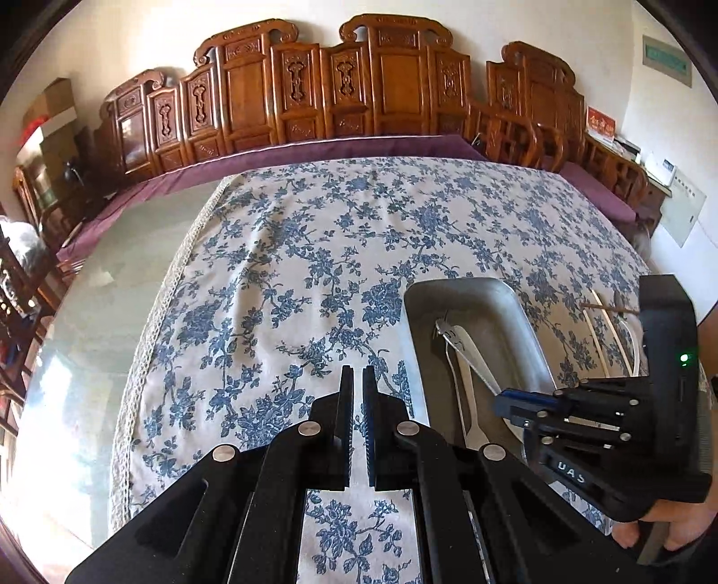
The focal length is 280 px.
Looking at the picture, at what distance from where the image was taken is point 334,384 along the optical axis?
261 mm

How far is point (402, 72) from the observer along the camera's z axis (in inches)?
36.15

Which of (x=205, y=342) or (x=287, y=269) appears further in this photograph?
(x=287, y=269)

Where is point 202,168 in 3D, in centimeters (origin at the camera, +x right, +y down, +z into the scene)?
(-70.8, -62.1, 99.5)

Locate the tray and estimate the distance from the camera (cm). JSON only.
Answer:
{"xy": [472, 285], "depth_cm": 27.6}

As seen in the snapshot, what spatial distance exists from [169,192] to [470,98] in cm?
143.7

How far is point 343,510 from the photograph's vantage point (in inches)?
7.20

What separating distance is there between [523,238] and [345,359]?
36.1 centimetres

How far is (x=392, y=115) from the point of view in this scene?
1.053 metres

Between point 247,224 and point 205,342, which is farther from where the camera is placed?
point 247,224

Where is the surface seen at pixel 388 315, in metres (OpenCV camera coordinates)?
(0.034, 0.011, 0.311)

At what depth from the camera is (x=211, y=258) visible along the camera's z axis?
38.9cm

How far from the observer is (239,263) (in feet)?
1.225

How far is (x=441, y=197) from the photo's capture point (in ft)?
1.590

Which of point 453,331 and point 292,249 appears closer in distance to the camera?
point 453,331

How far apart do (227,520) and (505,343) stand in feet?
0.997

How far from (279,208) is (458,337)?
0.379m

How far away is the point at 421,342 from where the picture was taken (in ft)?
0.935
